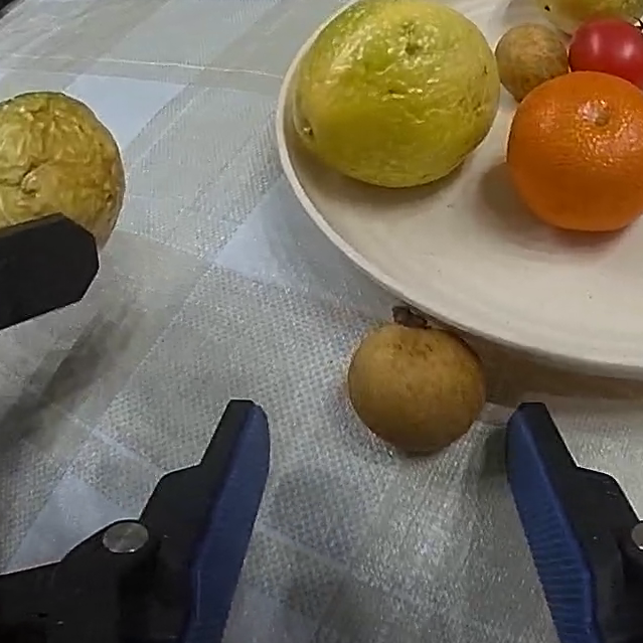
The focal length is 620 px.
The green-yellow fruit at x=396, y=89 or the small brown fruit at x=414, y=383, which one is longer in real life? the green-yellow fruit
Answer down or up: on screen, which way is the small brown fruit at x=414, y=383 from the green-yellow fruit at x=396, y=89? down
